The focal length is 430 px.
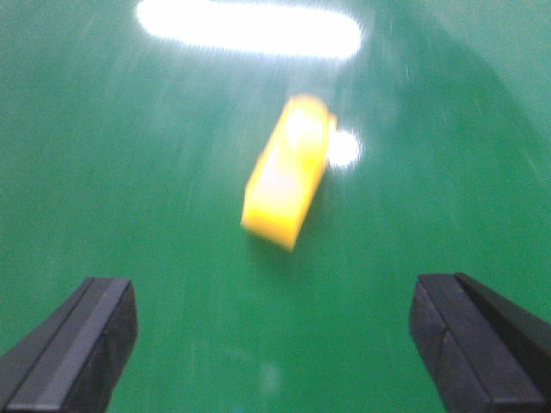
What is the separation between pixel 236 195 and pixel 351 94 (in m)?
0.098

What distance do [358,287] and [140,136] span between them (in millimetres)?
162

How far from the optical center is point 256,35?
0.295 metres

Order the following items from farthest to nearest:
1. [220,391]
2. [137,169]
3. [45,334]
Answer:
[137,169]
[220,391]
[45,334]

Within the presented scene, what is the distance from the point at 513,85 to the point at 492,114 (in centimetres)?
2.6

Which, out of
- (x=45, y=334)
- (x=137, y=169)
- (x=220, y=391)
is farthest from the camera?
(x=137, y=169)

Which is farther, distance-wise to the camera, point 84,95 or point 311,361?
point 84,95

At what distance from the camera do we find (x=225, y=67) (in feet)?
0.956

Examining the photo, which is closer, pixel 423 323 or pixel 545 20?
pixel 423 323

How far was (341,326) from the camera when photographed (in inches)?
9.32

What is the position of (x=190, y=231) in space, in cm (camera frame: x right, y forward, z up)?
(-5.0, 25.6, -2.3)

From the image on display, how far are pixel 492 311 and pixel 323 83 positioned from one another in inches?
8.12

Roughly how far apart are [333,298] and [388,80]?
0.147 meters

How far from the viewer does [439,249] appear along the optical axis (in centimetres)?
24.9

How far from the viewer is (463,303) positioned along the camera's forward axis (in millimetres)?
98

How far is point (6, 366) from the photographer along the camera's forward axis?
77mm

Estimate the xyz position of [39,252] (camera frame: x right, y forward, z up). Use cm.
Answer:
(-14.0, 25.5, -3.6)

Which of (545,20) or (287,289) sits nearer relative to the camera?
(287,289)

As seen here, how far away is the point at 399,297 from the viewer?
24.0 cm

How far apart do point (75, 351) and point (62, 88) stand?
24.2 cm

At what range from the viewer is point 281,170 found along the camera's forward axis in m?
0.217

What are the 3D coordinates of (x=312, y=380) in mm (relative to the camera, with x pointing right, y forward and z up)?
(21, 227, -100)

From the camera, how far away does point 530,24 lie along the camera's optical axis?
0.924ft
